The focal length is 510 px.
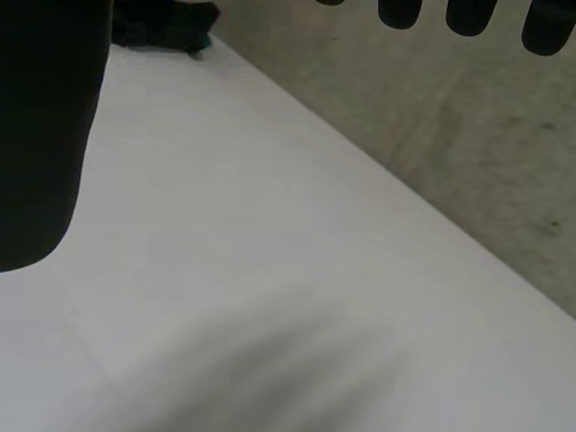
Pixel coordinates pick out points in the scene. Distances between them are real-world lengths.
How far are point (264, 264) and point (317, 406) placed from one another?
0.125m

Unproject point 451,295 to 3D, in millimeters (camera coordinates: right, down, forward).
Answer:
(160, 78, 494)

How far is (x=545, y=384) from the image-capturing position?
43.9 centimetres

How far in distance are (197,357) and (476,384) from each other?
23.0 centimetres

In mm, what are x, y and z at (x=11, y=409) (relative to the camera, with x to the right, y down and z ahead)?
(-118, 82, 221)

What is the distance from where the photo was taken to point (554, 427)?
0.394m

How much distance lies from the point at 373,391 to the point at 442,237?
0.319 m

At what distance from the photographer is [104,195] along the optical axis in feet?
1.232

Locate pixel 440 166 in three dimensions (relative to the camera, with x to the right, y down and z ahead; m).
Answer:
(0.208, -0.068, 0.685)

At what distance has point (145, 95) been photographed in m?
0.555

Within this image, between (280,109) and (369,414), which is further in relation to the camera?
(280,109)

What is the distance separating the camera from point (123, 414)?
24.3cm

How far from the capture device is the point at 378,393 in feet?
1.095

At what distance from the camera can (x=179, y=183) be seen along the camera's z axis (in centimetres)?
43.8

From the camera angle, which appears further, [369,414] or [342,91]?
[342,91]

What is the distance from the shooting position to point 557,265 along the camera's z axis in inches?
24.06

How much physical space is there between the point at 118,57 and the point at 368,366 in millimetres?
474

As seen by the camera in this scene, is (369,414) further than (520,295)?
No

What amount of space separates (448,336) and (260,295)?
0.177m

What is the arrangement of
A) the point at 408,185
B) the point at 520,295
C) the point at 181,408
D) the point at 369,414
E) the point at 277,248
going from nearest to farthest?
1. the point at 181,408
2. the point at 369,414
3. the point at 277,248
4. the point at 520,295
5. the point at 408,185

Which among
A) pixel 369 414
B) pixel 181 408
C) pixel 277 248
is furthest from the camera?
pixel 277 248

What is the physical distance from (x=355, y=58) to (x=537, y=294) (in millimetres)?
409

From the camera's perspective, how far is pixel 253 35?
854mm
